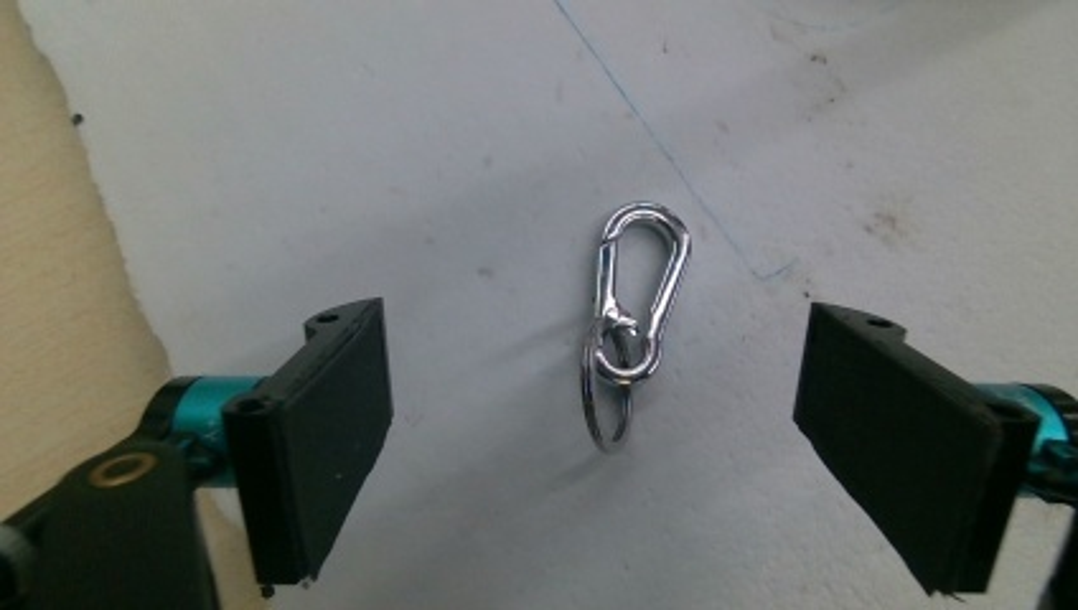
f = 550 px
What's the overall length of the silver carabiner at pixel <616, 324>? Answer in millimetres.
Approximately 65 mm.
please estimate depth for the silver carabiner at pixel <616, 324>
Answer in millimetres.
Approximately 141 mm.
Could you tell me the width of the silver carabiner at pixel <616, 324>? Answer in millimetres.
Approximately 18 mm.
